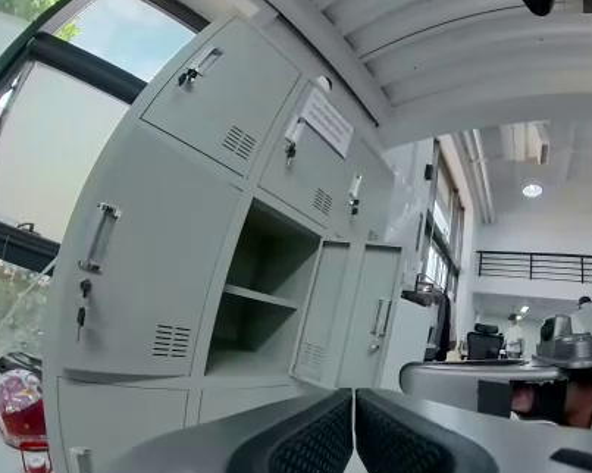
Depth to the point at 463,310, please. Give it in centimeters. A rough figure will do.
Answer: 407 centimeters from the camera.
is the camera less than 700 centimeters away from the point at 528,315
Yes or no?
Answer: Yes.
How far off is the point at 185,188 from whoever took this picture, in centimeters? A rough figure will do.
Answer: Somewhere near 44 centimeters.
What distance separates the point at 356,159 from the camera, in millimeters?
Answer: About 805 millimeters from the camera.
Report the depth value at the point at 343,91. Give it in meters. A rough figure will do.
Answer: It's 1.53 meters away.
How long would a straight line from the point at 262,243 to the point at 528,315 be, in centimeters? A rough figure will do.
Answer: 649 centimeters
